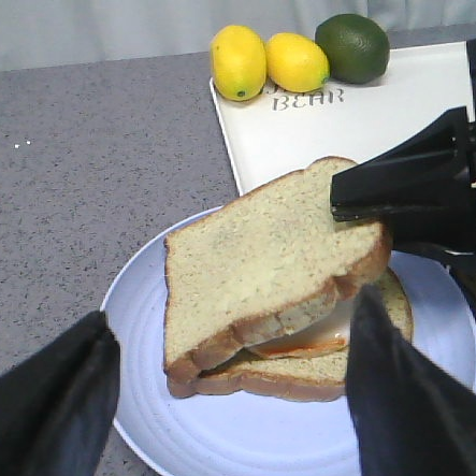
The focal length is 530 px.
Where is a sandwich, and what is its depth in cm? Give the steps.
Pixel: (260, 271)
Endpoints: (165, 355), (391, 248)
Span in the image = √((391 − 165)² + (355 − 248)²) = 250 px
Real span ≈ 13.3 cm
Depth = focal length × real span / span in the image = 530 × 13.3 / 250 = 28.2 cm
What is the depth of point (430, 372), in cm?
8.8
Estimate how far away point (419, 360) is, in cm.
9.1
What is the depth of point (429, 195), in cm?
24.6
